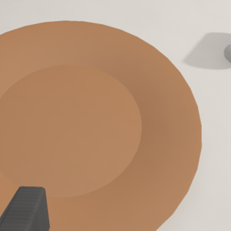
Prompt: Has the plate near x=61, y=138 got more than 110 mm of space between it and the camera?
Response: yes

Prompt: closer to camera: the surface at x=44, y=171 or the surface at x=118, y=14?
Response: the surface at x=44, y=171

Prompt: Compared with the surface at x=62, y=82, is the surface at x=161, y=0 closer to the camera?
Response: no

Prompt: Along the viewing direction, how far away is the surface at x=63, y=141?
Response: ~241 mm

